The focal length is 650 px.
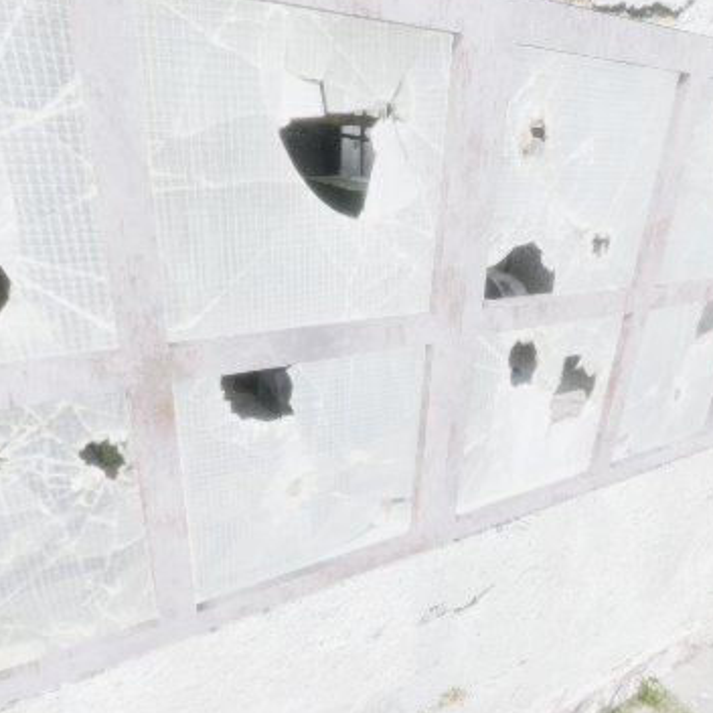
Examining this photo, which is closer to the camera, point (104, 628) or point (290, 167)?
point (104, 628)

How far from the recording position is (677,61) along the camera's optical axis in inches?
125

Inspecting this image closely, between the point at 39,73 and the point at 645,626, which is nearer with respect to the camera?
the point at 645,626

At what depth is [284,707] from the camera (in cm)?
314

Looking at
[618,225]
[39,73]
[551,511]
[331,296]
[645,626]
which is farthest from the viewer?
[618,225]

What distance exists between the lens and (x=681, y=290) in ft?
12.5

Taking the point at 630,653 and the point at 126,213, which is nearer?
the point at 126,213

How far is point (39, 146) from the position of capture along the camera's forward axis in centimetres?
1836

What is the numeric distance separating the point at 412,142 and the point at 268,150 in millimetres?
12521

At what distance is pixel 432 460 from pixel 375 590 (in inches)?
29.2

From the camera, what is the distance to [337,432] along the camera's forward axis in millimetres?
10508

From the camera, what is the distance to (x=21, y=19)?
17528 mm

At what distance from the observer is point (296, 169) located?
2200 cm

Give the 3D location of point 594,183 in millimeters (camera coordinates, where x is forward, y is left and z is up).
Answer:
(29051, -10539, 7337)

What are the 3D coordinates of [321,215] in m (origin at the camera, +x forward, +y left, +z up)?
(11.56, 0.53, 2.26)

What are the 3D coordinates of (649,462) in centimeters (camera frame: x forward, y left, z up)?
(430, -206, -75)

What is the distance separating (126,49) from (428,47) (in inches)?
650

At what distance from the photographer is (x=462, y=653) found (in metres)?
3.82

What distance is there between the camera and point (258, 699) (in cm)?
303

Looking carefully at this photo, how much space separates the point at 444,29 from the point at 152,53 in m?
18.7

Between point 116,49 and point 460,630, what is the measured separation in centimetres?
330

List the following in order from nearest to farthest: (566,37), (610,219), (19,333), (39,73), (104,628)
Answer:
(104,628) < (566,37) < (19,333) < (610,219) < (39,73)

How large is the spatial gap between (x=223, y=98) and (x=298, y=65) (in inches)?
101
